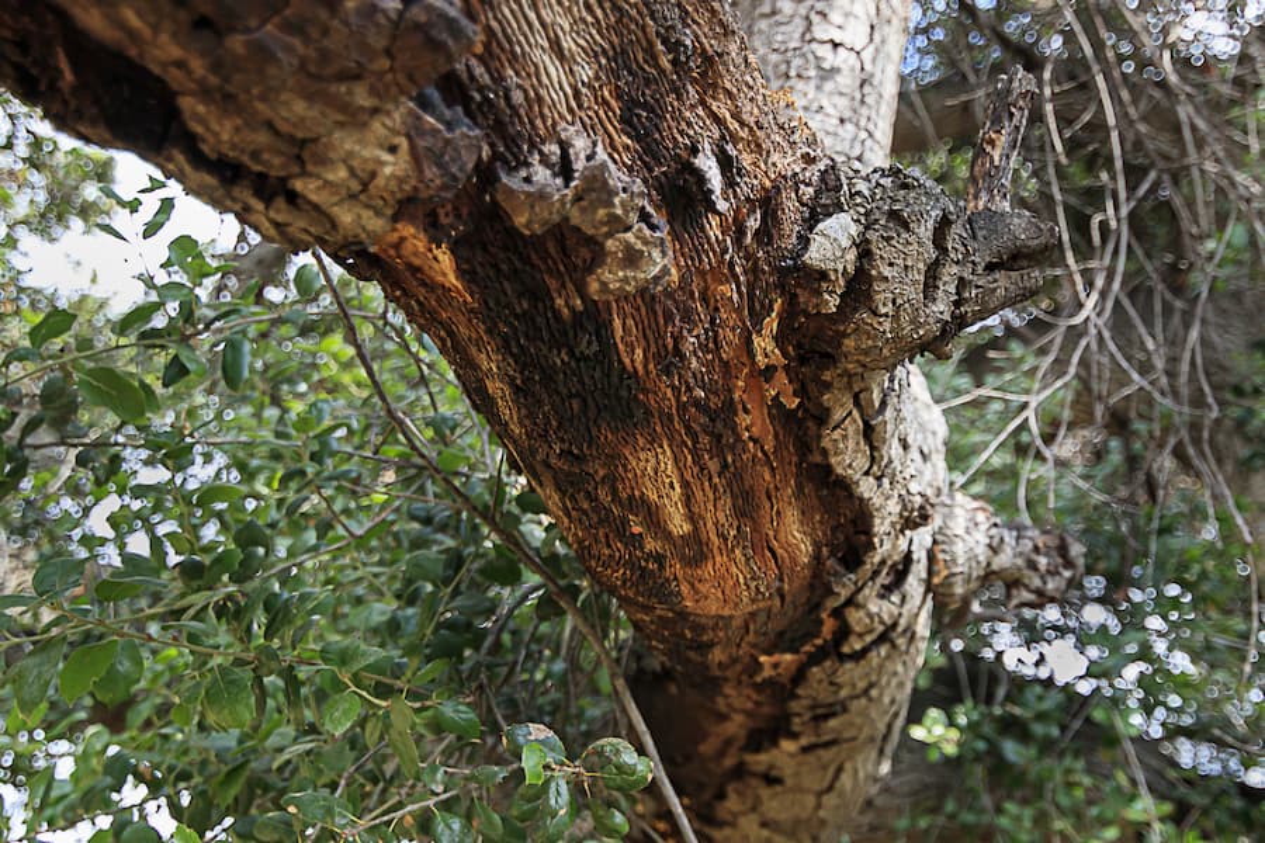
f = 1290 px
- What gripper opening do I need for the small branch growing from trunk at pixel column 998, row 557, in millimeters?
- 74 millimeters
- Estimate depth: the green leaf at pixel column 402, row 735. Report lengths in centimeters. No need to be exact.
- 75 centimeters
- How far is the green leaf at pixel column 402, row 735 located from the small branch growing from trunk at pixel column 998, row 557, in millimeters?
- 538 millimeters
